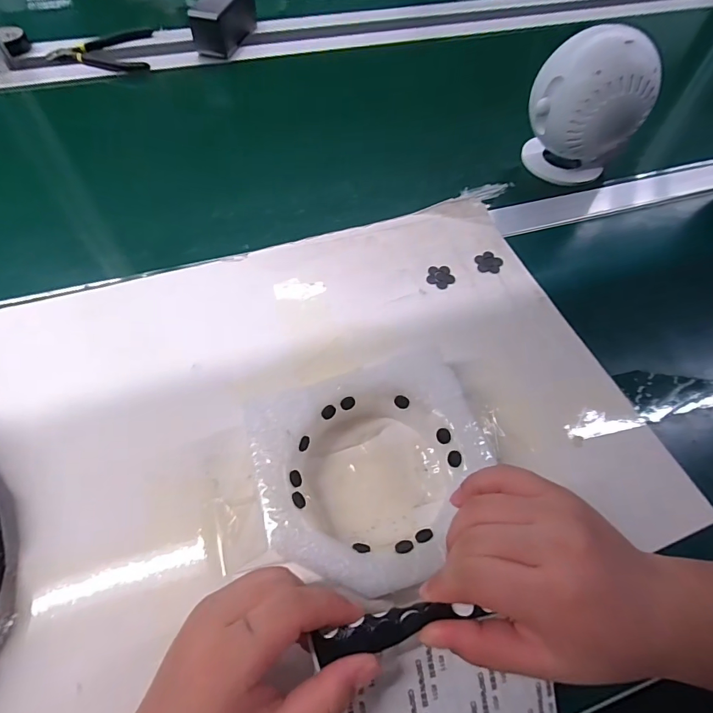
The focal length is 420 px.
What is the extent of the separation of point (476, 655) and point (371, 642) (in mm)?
47

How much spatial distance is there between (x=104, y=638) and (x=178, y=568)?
0.158ft

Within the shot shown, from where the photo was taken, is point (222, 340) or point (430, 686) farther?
point (222, 340)

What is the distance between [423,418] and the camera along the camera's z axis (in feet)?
0.93

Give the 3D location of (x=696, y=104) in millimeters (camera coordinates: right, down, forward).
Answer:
(864, -641, 1057)

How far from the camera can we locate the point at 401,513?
0.28 m

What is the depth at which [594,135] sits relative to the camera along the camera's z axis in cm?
43.2

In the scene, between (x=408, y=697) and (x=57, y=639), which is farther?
(x=57, y=639)

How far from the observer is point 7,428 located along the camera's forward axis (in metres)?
0.30

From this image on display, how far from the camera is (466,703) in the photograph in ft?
0.69

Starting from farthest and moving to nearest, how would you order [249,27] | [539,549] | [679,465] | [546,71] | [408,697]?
1. [249,27]
2. [546,71]
3. [679,465]
4. [408,697]
5. [539,549]

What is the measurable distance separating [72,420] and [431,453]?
0.26 meters

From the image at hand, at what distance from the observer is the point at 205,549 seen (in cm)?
26.1

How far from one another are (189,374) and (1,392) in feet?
0.44

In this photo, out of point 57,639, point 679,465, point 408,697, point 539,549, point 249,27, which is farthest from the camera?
point 249,27

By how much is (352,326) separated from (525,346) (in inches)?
5.86

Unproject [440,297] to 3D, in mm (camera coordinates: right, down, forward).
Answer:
(77, -54, 381)

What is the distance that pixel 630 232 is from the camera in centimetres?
44.7

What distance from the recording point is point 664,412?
0.33 m

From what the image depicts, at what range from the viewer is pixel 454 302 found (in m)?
0.38

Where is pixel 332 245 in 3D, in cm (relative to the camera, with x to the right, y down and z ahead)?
(-2.4, -11.0, 41.1)

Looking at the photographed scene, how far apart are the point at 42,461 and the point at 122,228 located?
2.314 feet

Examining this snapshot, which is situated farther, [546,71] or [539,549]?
[546,71]
